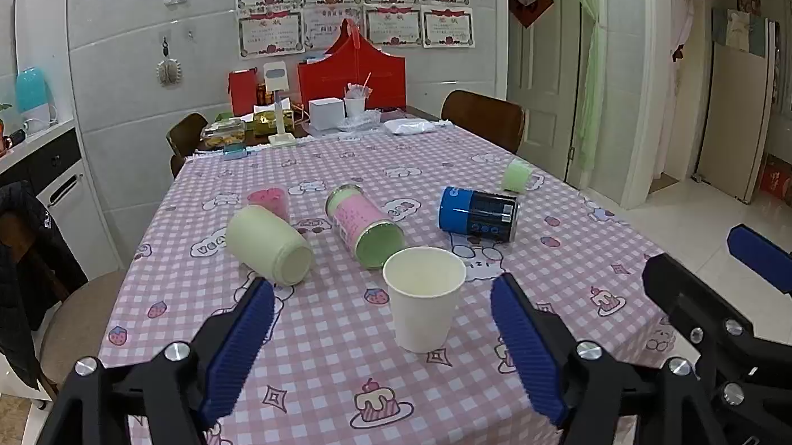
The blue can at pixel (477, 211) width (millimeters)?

About 66 millimeters.

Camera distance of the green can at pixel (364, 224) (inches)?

About 16.6 inches.

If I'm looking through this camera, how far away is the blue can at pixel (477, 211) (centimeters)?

About 46.6 centimeters.

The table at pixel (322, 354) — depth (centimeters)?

About 31.1 centimeters.

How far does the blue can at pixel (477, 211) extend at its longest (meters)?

About 0.110 meters.

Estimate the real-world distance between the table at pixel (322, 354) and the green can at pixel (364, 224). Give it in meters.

About 0.167 meters.

